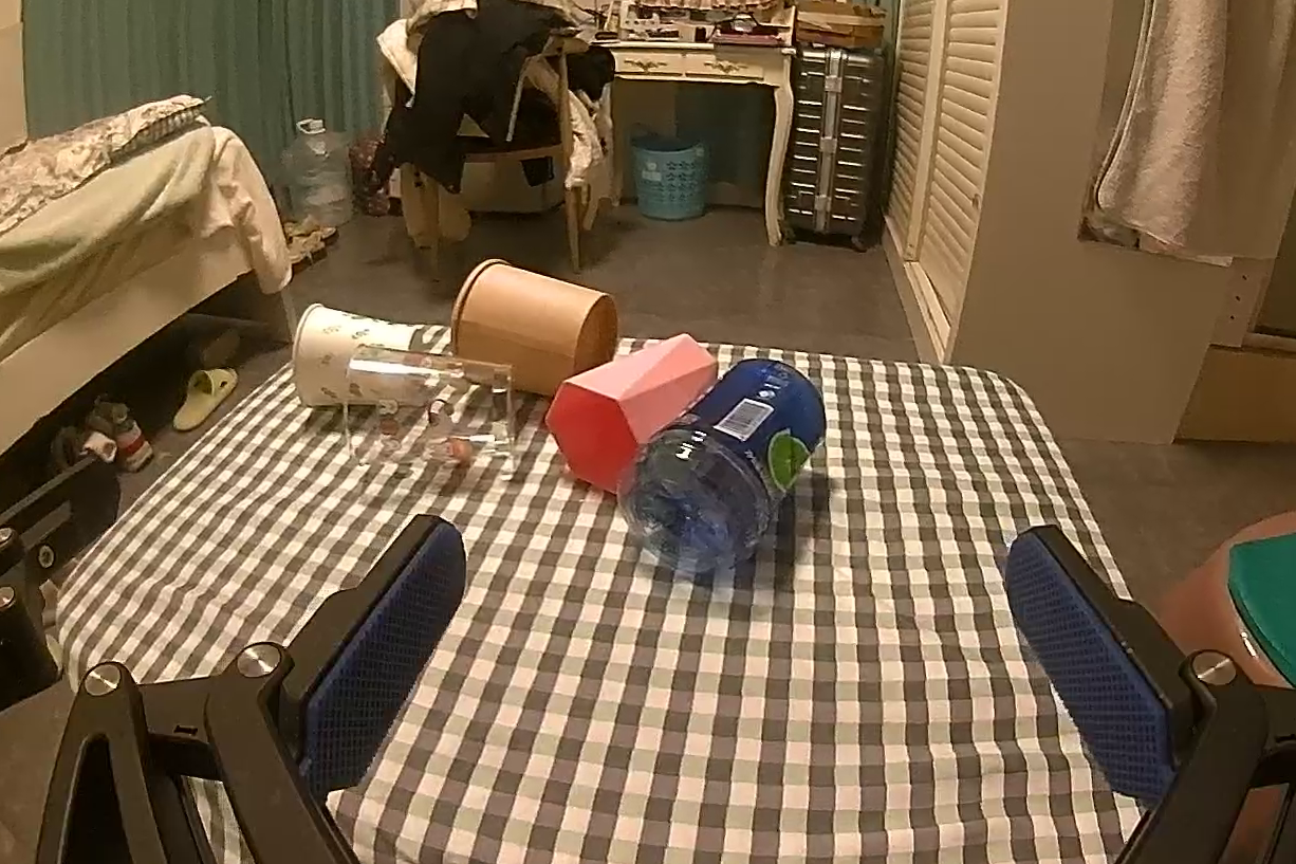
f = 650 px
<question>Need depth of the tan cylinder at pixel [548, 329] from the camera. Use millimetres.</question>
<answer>380 millimetres</answer>
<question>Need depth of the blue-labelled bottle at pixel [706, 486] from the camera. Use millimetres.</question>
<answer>273 millimetres</answer>
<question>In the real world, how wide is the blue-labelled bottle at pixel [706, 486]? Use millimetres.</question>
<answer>59 millimetres</answer>
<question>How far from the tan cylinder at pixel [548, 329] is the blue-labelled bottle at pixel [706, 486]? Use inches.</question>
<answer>6.4 inches</answer>
